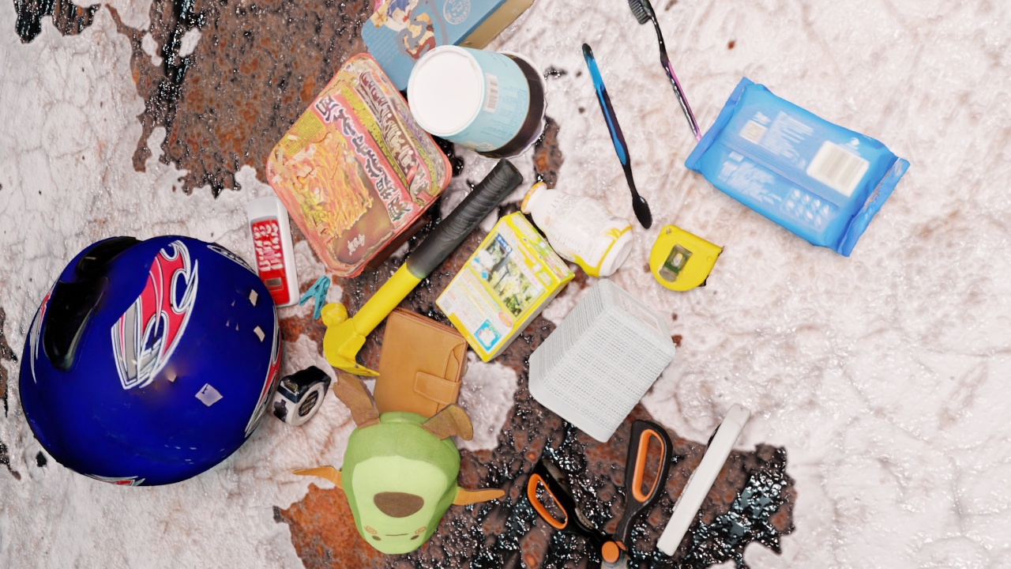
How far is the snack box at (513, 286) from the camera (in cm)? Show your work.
Opposite edges: (546, 239), (457, 330)
Actual size ≈ 12.8 cm
Apparent size = sqrt((546 - 457)^2 + (330 - 239)^2) = 127 px
Focal length ≈ 720 px
Distance = focal length * actual size / apparent size = 720 * 12.8 / 127 = 72.6 cm
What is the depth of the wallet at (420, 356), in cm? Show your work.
Opposite edges: (401, 308), (381, 412)
Actual size ≈ 11.9 cm
Apparent size = sqrt((401 - 381)^2 + (412 - 308)^2) = 106 px
Distance = focal length * actual size / apparent size = 720 * 11.9 / 106 = 80.8 cm
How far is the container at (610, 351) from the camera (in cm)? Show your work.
Opposite edges: (643, 304), (556, 413)
Actual size ≈ 12.9 cm
Apparent size = sqrt((643 - 556)^2 + (413 - 304)^2) = 139 px
Distance = focal length * actual size / apparent size = 720 * 12.9 / 139 = 66.8 cm
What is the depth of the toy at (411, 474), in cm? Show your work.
Opposite edges: (340, 374), (476, 503)
Actual size ≈ 19.9 cm
Apparent size = sqrt((476 - 340)^2 + (503 - 374)^2) = 187 px
Distance = focal length * actual size / apparent size = 720 * 19.9 / 187 = 76.6 cm
